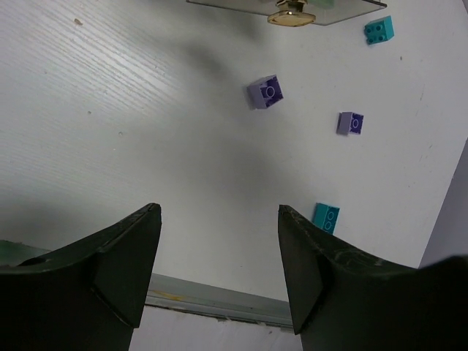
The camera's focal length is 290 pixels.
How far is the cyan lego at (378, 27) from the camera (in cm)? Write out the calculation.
Physical size ~ 3.4 cm
Endpoints: (376, 19), (382, 41)
Size in pixels = sqrt((382 - 376)**2 + (41 - 19)**2) = 23 px
Distance = focal length * physical size / size in pixels = 290 * 3.4 / 23 = 42.9 cm
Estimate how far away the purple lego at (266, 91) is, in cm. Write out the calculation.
Physical size ~ 3.9 cm
Endpoints: (251, 98), (279, 87)
Size in pixels = sqrt((279 - 251)**2 + (98 - 87)**2) = 30 px
Distance = focal length * physical size / size in pixels = 290 * 3.9 / 30 = 37.7 cm
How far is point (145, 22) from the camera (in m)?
0.286
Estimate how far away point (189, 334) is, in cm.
37.3
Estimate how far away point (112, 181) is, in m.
0.297
